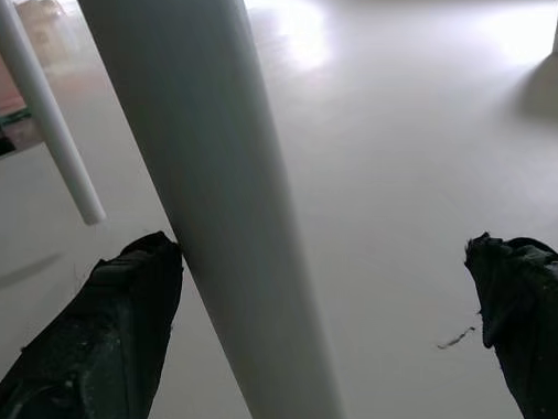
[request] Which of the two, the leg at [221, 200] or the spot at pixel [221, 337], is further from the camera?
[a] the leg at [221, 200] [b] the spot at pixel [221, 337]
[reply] [b] the spot at pixel [221, 337]
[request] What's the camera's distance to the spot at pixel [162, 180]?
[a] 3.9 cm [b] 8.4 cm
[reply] [b] 8.4 cm
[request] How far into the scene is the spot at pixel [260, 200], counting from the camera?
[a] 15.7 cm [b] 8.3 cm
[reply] [b] 8.3 cm
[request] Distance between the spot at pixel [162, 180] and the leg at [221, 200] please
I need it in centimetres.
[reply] 1.2 cm
